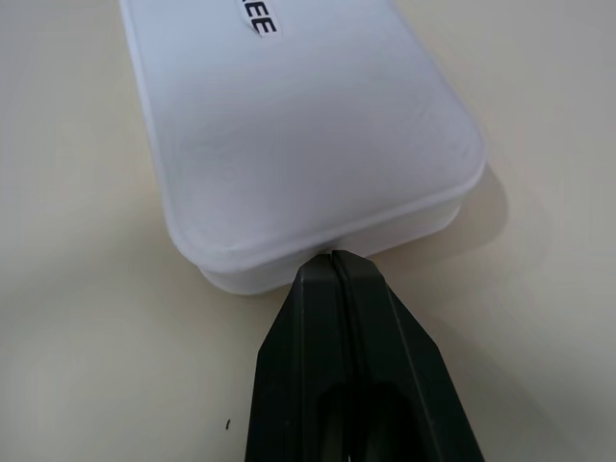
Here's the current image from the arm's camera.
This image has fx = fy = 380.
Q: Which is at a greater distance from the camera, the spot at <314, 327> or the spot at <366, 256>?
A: spot at <366, 256>
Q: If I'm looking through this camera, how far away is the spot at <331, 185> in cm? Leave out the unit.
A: 8.9
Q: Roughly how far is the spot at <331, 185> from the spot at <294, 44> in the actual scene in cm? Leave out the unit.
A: 4.7
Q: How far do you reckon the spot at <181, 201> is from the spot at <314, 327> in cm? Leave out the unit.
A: 4.5
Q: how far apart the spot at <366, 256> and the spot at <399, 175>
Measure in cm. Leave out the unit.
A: 2.5
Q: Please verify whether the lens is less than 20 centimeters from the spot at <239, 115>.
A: Yes.
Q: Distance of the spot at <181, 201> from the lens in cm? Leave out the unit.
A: 8.8
